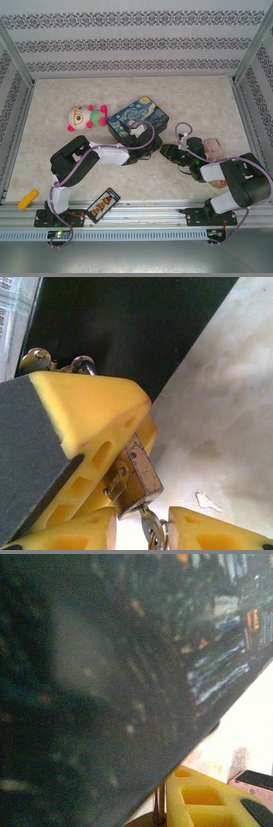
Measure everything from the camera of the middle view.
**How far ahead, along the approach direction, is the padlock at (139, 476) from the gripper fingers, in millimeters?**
8 mm

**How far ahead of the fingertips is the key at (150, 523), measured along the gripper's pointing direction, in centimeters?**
0.6 cm

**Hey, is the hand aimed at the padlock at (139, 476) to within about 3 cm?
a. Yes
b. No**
a

